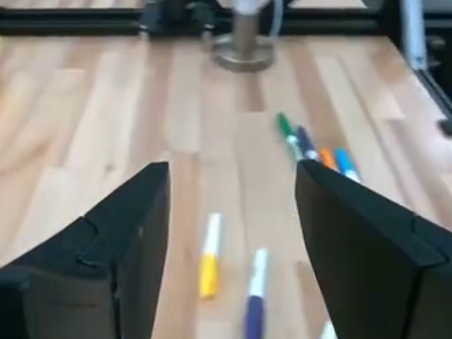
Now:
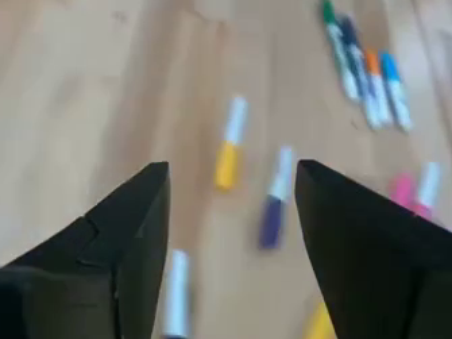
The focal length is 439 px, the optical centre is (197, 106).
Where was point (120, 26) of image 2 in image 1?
[110, 175]
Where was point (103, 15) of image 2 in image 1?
[95, 169]
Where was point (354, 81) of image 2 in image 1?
hidden
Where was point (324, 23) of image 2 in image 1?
[283, 135]
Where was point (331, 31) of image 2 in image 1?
[289, 141]
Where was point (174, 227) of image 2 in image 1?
out of view
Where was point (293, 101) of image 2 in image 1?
[262, 208]
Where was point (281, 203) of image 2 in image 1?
[259, 299]
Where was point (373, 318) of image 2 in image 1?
on the gripper
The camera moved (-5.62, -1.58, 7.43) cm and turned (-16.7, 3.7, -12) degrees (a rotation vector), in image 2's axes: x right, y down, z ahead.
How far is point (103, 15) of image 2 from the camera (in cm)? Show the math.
Match in image 1: (95, 169)
Lens distortion: small
Without the rotation = (95, 169) rotated by (16.7, -3.7, 12) degrees = (66, 15)
Shift in x = 66 - 103 = -37 px
Pixels from centre = 66 - 197 = -131 px
Depth = (focal length * move right - pixels from centre * move ahead) / shift = (439 * (-5.62) - (-131) * 7.43) / (-37) = (-2467.18 - (-973.33)) / (-37) = -1493.85 / (-37) = 40.4 cm
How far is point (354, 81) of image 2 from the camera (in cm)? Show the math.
Match in image 1: hidden, so can't triangulate
Depth ≈ 40.5 cm
